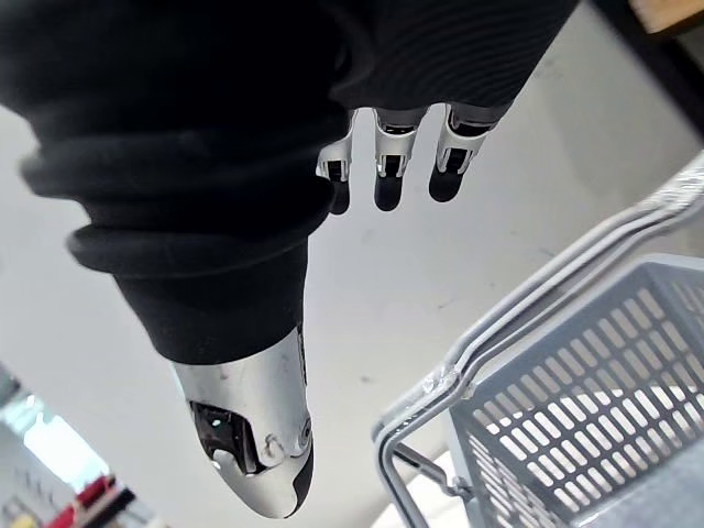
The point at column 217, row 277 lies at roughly 2.6 in from the camera.
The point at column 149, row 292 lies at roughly 2.8 in from the camera.
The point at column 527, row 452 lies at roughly 14.3 in from the camera.
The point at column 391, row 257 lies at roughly 25.8 in from the camera.
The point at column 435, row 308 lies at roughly 25.8 in from the camera.
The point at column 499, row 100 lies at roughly 2.9 in from the camera.
